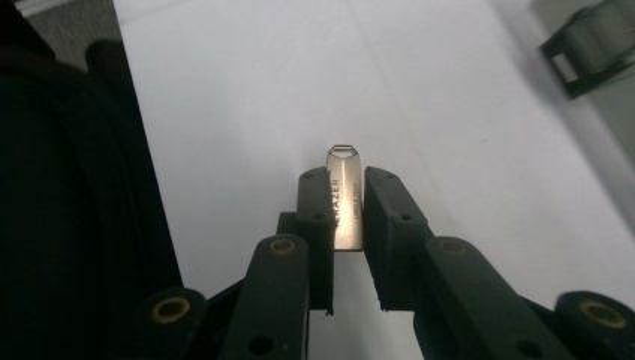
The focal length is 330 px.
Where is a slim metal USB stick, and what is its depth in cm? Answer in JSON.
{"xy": [345, 197], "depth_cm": 9.5}
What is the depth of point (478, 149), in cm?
13.7
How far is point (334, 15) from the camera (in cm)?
15.4
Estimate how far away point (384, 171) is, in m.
0.100
